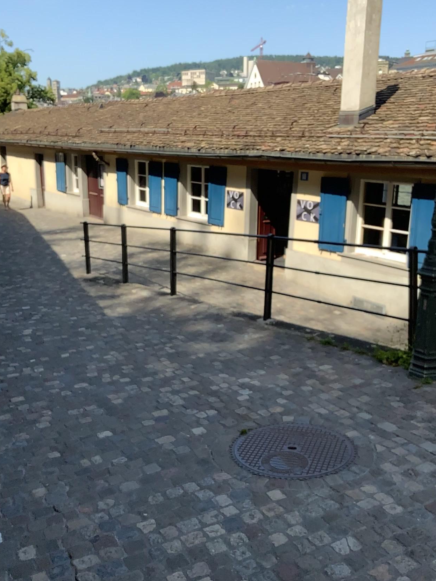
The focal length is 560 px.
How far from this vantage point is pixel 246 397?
420cm

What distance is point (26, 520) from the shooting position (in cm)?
273

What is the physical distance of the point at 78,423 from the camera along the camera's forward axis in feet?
12.6

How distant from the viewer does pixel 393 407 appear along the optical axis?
3.83 m

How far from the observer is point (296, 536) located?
248 centimetres

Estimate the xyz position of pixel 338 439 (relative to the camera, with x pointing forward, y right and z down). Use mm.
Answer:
(3394, 725, 894)

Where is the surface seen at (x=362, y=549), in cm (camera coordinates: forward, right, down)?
(237, 60, 108)

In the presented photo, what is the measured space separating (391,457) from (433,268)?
1.70 meters

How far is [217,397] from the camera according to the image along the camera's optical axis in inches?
166

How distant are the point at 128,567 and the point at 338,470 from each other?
122 cm

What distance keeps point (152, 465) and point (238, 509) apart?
0.68 metres

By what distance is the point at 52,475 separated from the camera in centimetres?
315

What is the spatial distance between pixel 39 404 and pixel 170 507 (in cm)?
181

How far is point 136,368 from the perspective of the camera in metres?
4.97

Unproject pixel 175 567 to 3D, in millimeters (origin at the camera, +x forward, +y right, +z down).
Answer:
(2338, -172, 1134)

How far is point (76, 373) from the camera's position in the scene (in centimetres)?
485
